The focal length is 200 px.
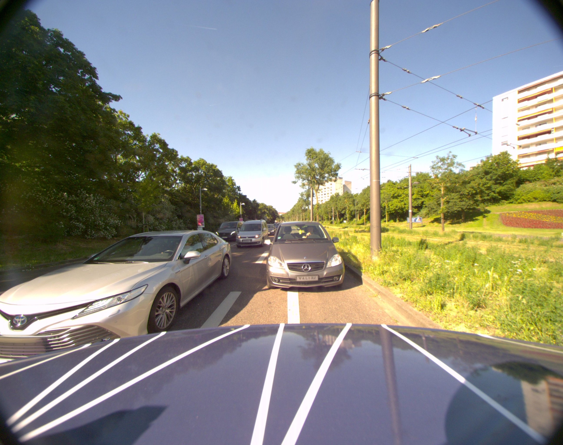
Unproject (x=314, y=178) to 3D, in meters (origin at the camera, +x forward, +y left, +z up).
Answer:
(19.05, -3.06, 4.41)

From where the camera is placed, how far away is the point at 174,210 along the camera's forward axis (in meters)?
26.8

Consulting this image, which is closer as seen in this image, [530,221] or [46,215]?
[46,215]

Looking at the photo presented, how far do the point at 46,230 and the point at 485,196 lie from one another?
5172cm

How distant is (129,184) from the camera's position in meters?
20.0

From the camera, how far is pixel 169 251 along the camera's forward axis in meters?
5.42

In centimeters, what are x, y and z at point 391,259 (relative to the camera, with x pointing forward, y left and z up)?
(619, -341, -107)

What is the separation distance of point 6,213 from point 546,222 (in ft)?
174

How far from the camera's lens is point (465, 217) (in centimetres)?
3623

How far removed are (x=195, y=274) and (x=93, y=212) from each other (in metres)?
17.0

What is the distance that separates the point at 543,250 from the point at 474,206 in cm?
3971

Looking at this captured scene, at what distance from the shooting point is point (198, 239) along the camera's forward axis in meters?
4.69

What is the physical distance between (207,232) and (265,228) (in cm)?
1992

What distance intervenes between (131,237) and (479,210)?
54170 millimetres

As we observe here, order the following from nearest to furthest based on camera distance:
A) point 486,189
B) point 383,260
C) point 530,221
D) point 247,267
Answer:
1. point 383,260
2. point 247,267
3. point 530,221
4. point 486,189

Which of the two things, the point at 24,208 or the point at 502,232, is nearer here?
the point at 24,208

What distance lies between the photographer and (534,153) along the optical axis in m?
57.6

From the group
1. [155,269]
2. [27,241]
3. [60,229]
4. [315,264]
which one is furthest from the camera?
[60,229]

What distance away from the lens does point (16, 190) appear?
1154 centimetres

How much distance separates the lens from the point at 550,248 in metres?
10.3

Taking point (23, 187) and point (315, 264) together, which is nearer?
point (315, 264)

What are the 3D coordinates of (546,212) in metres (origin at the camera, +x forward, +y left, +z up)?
(29.21, -38.95, 1.76)

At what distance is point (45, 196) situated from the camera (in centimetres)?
1344
